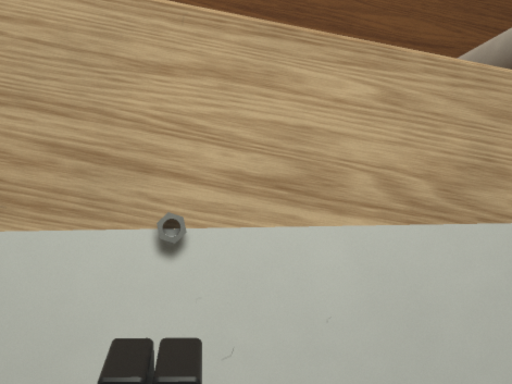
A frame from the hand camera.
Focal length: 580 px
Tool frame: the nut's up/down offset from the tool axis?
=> 0.3 centimetres up relative to the gripper axis.
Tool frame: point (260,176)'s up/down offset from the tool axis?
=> 1.6 centimetres up relative to the gripper axis.
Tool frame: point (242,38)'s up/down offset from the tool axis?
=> 6.8 centimetres up relative to the gripper axis.
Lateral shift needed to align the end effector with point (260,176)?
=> Maybe 2.8 centimetres to the right.
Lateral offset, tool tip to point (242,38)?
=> Maybe 2.2 centimetres to the right.
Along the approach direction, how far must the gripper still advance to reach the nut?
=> Estimated 9.7 centimetres.
